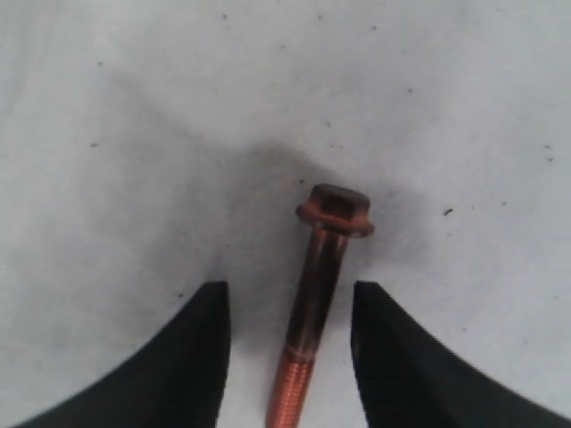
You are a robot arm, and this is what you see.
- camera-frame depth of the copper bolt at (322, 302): 4.6in
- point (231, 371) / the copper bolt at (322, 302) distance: 1.3in
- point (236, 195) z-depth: 4.5in
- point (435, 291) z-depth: 5.2in
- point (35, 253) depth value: 4.2in
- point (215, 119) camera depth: 4.3in
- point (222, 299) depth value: 4.2in
